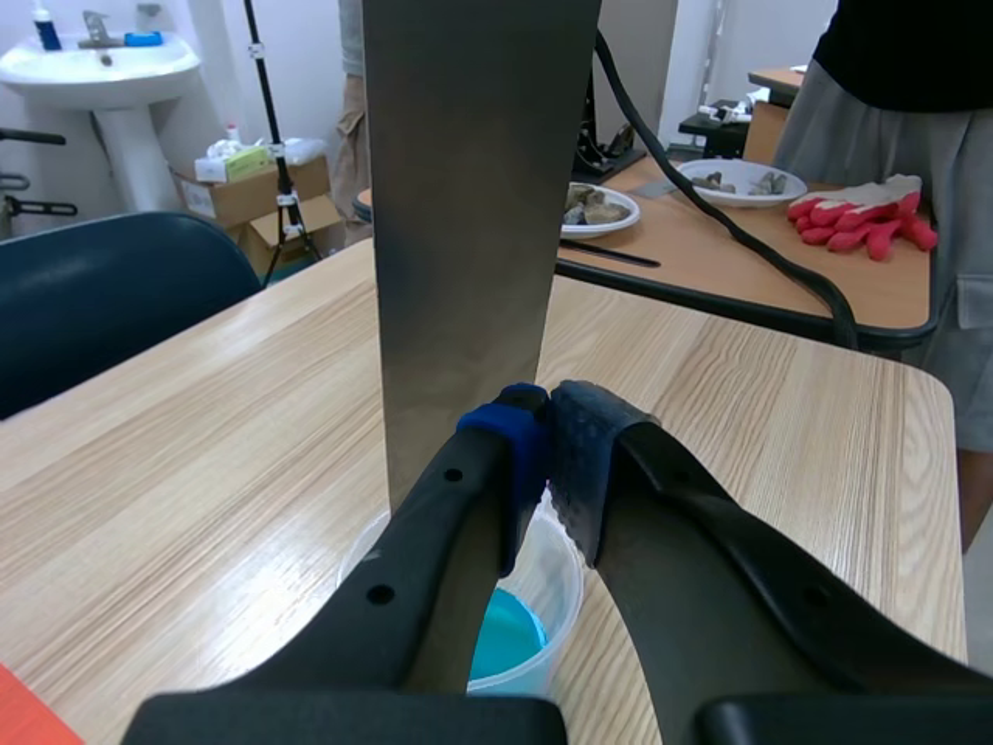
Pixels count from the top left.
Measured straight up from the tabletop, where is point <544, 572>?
It's 6.3 cm up.
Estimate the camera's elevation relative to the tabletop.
The camera is at 28.5 cm.
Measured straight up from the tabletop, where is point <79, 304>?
It's 2.8 cm up.
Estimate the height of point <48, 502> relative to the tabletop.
Its height is 0.0 cm.
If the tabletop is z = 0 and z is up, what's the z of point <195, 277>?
Its height is 2.0 cm.
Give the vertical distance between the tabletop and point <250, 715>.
It's 23.7 cm up.
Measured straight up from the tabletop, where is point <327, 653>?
It's 22.7 cm up.
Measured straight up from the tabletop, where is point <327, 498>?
It's 0.0 cm up.
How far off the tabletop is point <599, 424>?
It's 21.7 cm up.
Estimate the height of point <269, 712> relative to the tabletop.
Its height is 23.7 cm.
